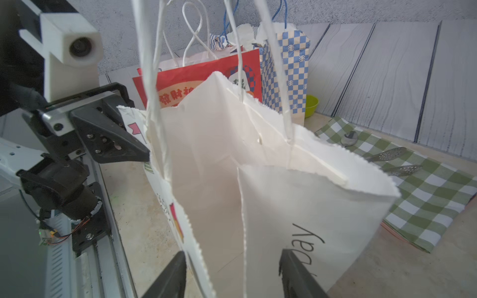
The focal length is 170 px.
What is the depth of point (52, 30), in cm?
12.9
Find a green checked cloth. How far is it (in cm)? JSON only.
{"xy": [413, 214], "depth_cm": 29.3}
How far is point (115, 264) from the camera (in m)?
0.319
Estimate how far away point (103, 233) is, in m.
0.358
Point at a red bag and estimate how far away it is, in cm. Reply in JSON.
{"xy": [178, 81], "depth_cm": 26.4}
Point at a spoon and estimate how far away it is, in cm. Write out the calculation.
Position in the image: (350, 138)
Edge pixels: (341, 143), (357, 135)
Span in pixels = sqrt((357 - 341)^2 + (143 - 135)^2) = 18 px
True span ≈ 4.9 cm
Distance = focal length * true span / span in pixels = 170 * 4.9 / 18 = 46.3 cm
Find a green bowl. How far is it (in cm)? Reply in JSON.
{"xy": [312, 100], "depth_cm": 57.2}
